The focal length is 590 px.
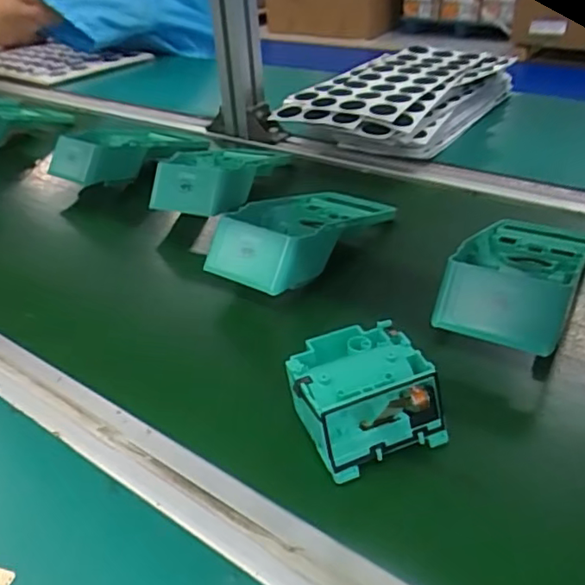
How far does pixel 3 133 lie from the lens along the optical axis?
0.764 m

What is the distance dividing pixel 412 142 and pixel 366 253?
17.8 cm

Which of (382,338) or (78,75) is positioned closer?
(382,338)

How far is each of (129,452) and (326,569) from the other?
0.136 metres

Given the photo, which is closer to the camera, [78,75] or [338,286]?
[338,286]

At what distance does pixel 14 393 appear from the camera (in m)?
0.393

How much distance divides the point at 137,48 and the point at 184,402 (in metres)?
0.934

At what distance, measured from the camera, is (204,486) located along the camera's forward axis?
0.324 meters

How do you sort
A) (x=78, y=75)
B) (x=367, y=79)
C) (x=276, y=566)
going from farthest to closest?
1. (x=78, y=75)
2. (x=367, y=79)
3. (x=276, y=566)

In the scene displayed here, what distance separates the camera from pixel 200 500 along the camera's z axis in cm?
31.7

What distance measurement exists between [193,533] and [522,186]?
468mm

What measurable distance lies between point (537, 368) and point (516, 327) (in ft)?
0.097

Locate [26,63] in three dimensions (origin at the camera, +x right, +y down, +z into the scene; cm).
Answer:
(-52.6, -45.3, 116.9)

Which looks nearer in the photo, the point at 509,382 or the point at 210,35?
the point at 509,382

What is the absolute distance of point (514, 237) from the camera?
19.30 inches

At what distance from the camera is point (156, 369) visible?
505mm

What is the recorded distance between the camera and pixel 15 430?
1.191 feet

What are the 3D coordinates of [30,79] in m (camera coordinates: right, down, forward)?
(-0.485, -0.394, 1.094)

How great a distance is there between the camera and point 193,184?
0.558 metres

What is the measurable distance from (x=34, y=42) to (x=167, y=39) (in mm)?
282

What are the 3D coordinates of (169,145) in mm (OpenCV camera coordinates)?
(-138, -165, 662)

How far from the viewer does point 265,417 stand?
45.2 centimetres

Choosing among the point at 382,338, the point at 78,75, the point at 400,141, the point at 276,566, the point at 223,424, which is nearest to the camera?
the point at 276,566
